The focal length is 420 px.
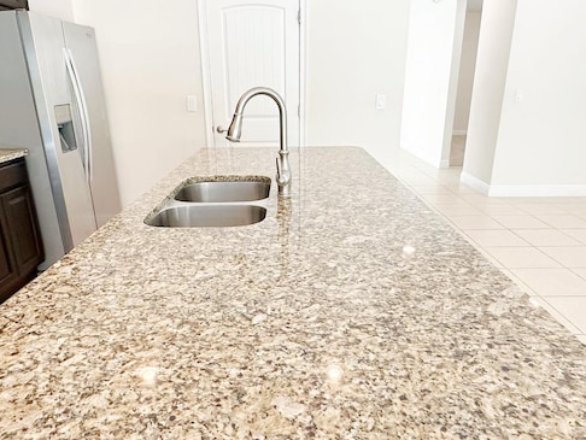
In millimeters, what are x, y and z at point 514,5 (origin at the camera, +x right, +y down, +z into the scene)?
(2151, -2088, 4146)

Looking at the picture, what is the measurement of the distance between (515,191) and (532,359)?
4.60 metres

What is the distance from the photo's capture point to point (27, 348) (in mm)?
623

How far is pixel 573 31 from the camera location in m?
4.18

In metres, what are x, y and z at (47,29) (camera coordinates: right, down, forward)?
(-1.49, -1.16, 2.55)

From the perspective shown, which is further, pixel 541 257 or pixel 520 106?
pixel 520 106

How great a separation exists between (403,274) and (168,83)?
3.34 metres

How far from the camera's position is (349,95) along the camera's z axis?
12.2 feet

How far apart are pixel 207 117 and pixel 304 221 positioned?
2.79m

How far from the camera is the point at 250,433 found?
47 cm

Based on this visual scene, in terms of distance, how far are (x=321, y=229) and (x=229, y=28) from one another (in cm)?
299

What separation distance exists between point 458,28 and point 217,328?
5907 mm

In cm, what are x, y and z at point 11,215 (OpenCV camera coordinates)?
(-165, -3, 244)

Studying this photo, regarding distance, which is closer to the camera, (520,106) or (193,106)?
(193,106)

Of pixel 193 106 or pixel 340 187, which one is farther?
pixel 193 106

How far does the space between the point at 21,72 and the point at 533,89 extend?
4.49 metres

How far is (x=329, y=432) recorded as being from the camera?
472 millimetres

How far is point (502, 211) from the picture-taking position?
417 cm

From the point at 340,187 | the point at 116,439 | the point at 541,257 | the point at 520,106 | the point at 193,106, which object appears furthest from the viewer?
the point at 520,106

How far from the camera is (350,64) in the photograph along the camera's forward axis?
11.9ft

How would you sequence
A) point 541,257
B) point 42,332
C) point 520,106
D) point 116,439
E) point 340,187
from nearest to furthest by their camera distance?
1. point 116,439
2. point 42,332
3. point 340,187
4. point 541,257
5. point 520,106

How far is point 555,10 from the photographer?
4.11 metres

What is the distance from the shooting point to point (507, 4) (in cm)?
429
